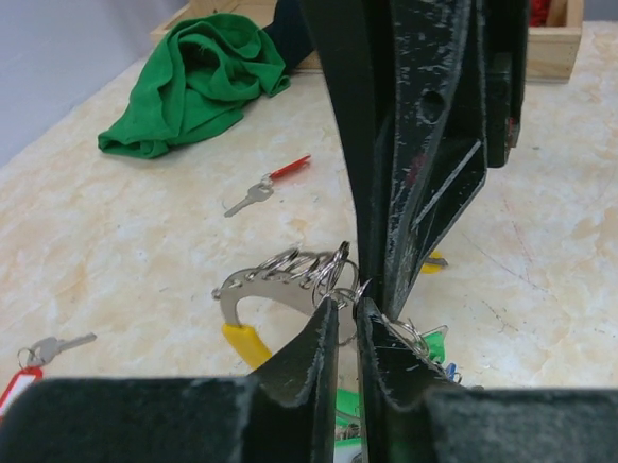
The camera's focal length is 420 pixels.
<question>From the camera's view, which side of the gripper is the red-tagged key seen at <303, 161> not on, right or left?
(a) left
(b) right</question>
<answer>(b) right</answer>
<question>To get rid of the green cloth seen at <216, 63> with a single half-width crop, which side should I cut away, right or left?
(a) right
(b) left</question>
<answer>(b) left</answer>
